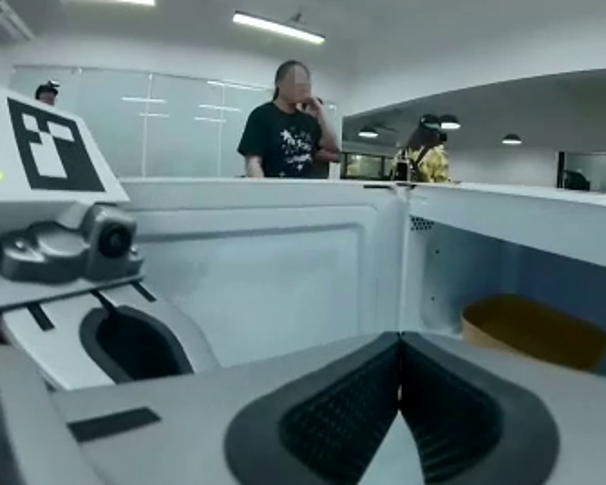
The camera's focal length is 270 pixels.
### Give me the range from the camera to the spot at pixel (x=362, y=256). In m, please. Format: JSON
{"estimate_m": 0.27}

### Does the camera see the spot at pixel (x=375, y=66) at a greater distance than the spot at pixel (x=424, y=15)? Format: JSON
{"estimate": true}

### What's the distance to the spot at pixel (x=393, y=286) from the camera position? In m, please. Format: JSON
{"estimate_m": 0.29}

